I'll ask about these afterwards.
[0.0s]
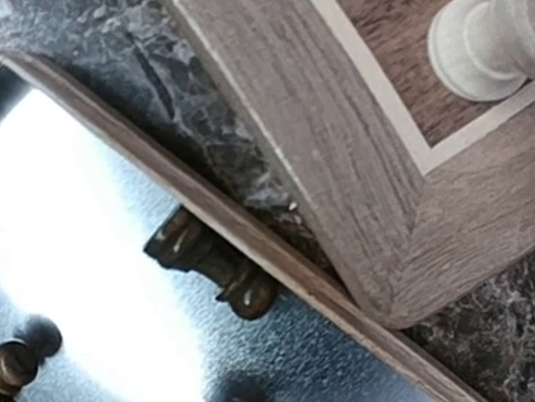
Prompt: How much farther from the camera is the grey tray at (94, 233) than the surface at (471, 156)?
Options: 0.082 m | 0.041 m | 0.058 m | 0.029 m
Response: 0.029 m

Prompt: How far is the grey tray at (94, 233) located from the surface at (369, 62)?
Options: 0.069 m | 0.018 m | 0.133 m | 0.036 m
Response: 0.069 m

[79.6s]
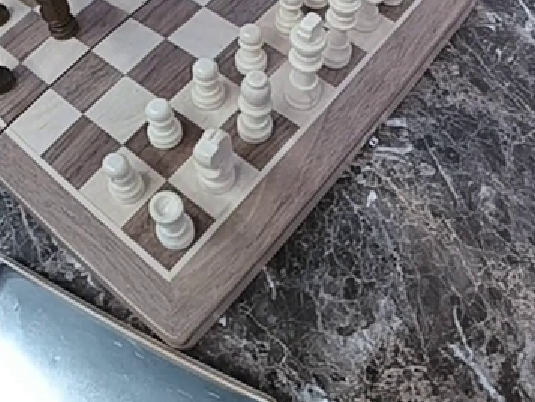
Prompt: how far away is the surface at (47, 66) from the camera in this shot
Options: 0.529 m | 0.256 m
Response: 0.256 m

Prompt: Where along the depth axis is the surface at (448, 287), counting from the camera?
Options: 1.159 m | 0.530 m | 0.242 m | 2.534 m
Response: 0.242 m

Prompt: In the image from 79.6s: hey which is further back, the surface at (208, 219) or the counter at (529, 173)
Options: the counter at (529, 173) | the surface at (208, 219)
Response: the counter at (529, 173)

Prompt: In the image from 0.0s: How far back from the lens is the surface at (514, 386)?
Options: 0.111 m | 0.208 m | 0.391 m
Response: 0.111 m

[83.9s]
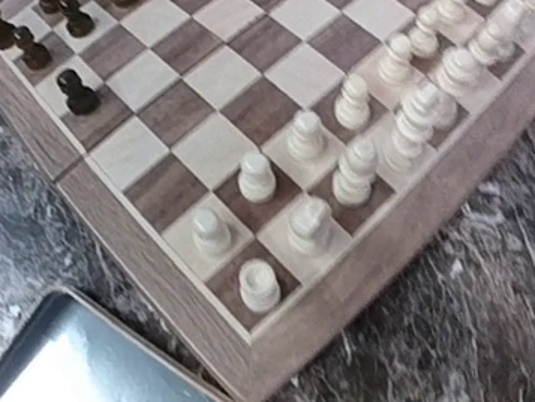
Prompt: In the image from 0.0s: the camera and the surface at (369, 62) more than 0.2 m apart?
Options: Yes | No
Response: No

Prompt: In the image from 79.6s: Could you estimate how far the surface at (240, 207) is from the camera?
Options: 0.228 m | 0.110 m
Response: 0.228 m

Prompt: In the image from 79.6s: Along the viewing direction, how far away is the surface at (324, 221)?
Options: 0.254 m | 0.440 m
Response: 0.254 m

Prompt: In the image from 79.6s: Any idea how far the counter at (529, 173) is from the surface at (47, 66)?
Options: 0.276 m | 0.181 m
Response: 0.276 m

